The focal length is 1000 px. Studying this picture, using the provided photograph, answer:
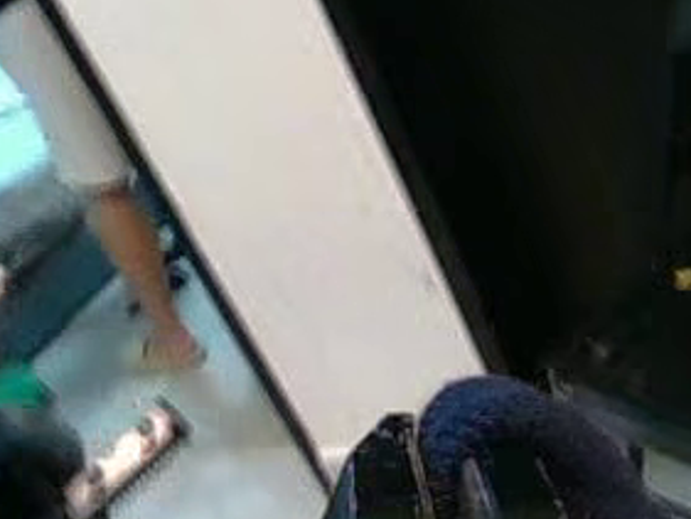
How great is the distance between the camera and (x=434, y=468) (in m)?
0.094

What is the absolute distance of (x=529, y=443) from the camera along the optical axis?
9.7 centimetres

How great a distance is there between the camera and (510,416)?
0.320ft

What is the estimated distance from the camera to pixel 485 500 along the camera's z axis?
0.277 ft

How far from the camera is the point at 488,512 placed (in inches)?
3.26

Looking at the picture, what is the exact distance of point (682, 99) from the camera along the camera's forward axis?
87.8 cm

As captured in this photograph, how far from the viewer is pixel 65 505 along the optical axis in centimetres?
26.3

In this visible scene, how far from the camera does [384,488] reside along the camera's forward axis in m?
0.087

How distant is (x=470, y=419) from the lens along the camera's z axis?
3.82 inches
